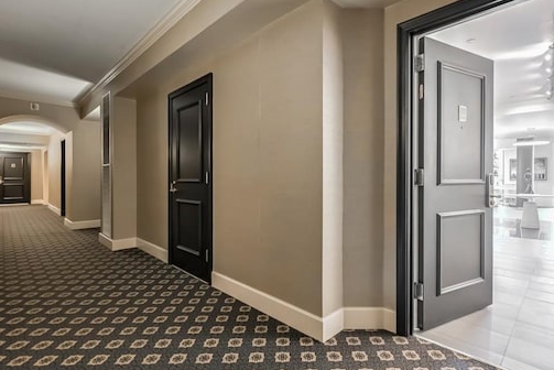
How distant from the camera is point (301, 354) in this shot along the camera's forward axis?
7.33ft

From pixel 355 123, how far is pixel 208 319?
1914 mm

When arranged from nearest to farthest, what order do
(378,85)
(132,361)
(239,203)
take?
(132,361), (378,85), (239,203)

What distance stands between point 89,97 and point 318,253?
20.7ft

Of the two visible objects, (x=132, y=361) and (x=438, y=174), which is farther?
(x=438, y=174)

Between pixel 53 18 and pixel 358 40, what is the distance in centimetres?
316

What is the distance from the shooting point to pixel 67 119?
7.59 m

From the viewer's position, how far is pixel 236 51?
3.27 m

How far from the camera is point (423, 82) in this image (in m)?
2.47

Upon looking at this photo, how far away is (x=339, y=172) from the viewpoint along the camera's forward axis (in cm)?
256

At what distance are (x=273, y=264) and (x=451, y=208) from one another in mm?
1480

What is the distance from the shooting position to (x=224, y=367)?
2.08m

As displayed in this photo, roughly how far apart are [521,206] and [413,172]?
13.6 metres

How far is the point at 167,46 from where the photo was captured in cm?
363

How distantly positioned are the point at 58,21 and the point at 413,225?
13.2 ft

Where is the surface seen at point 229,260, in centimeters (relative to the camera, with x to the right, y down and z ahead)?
(-46, 73, 339)

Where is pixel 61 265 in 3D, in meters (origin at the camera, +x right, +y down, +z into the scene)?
(-2.76, 1.03, 4.52)

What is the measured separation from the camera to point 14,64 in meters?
5.10

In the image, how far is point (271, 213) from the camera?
9.35 ft

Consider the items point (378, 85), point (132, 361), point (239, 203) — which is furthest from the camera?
point (239, 203)

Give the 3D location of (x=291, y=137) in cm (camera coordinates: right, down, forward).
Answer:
(11, -37, 265)

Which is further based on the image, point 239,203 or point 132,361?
point 239,203

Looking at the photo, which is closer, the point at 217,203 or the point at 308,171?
the point at 308,171
